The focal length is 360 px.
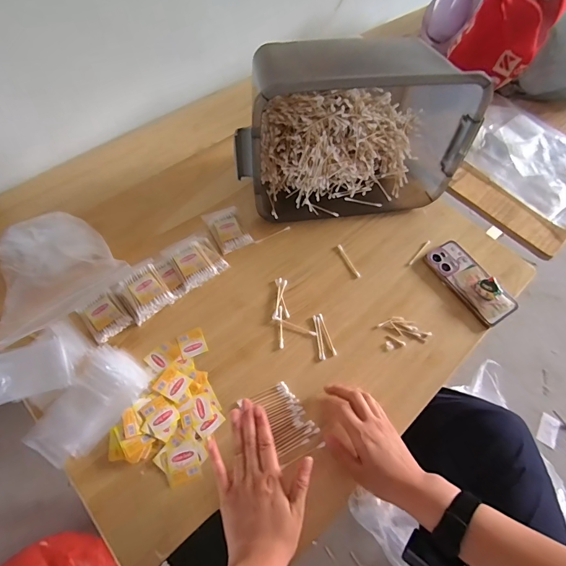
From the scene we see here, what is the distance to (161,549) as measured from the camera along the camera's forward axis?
0.432 metres

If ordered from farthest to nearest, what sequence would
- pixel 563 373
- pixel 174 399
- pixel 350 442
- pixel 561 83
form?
pixel 563 373, pixel 561 83, pixel 174 399, pixel 350 442

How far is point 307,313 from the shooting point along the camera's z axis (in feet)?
1.943

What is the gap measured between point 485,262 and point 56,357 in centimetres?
72.4

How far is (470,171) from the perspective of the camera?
0.805 meters

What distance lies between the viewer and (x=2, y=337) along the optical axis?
0.467 metres

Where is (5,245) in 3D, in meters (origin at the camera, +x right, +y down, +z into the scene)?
(-0.432, -0.058, 0.559)

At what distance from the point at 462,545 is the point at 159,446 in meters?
0.372

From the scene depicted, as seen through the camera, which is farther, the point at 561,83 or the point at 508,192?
the point at 561,83

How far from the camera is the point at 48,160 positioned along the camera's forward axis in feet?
2.380

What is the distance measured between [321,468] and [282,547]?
0.411 feet

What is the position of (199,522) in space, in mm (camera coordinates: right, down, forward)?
(-104, 301, 449)

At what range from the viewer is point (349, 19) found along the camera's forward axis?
1073mm

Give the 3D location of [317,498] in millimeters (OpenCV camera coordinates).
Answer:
(46, 287, 477)

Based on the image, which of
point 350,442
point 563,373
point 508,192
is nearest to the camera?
point 350,442

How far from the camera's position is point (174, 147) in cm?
77.6

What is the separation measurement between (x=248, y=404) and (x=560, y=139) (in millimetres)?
976

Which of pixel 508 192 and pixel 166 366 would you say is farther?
pixel 508 192

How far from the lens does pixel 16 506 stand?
35.74 inches

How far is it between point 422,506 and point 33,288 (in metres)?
0.599

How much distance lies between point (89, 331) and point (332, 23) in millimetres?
1105

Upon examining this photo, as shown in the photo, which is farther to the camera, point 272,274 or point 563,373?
point 563,373

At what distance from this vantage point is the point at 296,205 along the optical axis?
682 millimetres
